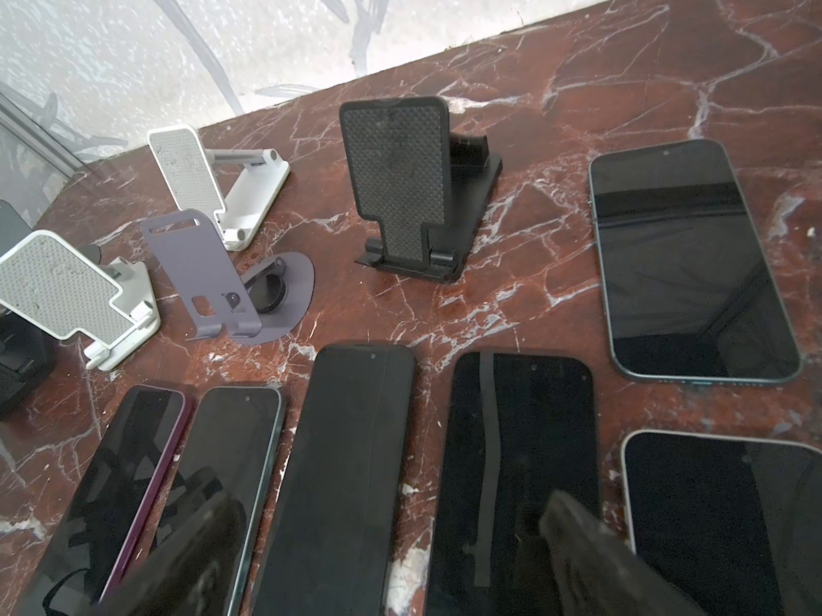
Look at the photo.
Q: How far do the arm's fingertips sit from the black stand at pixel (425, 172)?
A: 160 mm.
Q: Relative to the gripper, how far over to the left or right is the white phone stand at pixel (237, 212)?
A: Left: 147 mm.
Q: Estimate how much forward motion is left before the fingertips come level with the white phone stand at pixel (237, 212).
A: 295 mm.
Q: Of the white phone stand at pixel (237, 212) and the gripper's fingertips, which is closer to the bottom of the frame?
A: The gripper's fingertips.
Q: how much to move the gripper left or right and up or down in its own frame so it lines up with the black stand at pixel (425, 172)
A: Right: 24 mm, then up: 65 mm.
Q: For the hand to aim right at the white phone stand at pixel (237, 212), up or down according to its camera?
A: Up.
